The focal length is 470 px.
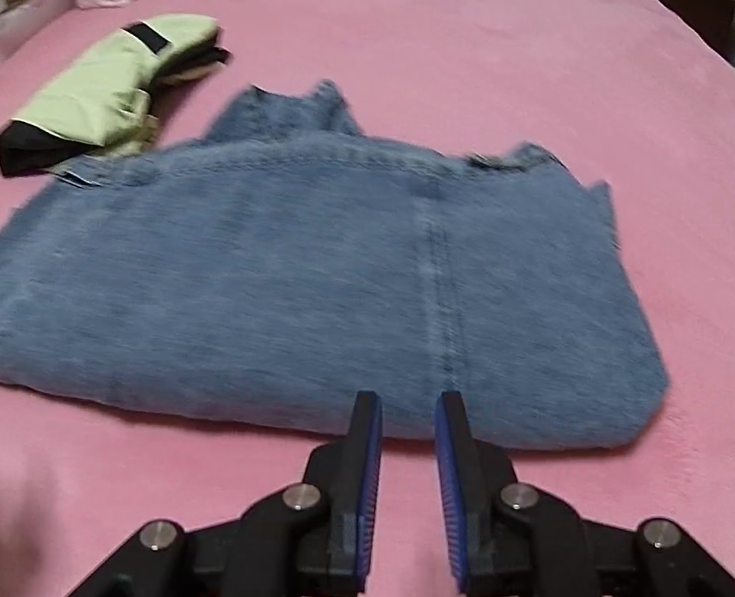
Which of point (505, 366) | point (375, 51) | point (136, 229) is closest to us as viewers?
point (505, 366)

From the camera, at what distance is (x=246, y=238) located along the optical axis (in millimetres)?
325

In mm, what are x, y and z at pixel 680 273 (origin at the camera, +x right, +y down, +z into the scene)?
(230, -17, 289)

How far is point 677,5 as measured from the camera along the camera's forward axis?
1.079m

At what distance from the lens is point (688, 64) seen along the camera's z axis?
0.531 metres

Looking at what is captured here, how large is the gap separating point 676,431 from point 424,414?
0.149 meters

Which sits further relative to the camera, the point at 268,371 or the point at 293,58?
the point at 293,58

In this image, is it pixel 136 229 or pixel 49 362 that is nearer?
pixel 49 362

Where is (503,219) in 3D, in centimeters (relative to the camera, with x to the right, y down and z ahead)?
(9.9, -5.7, 32.9)

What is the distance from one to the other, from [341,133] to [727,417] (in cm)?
38.6

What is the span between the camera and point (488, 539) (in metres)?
0.068

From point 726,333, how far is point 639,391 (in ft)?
0.355

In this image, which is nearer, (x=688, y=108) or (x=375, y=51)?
(x=688, y=108)

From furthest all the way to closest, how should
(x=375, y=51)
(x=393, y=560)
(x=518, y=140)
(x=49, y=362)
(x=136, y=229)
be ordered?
(x=375, y=51) → (x=518, y=140) → (x=136, y=229) → (x=49, y=362) → (x=393, y=560)

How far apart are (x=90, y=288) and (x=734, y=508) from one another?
0.440 m

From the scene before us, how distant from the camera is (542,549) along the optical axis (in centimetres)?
6.1

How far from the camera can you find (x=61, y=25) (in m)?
1.018

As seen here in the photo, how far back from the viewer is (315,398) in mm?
229

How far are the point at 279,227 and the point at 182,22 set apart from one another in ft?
1.550

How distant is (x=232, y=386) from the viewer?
0.775 feet

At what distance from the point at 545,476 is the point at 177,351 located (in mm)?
209

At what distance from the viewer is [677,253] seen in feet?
0.993

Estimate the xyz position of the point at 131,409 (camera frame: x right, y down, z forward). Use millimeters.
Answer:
(-148, 69, 260)
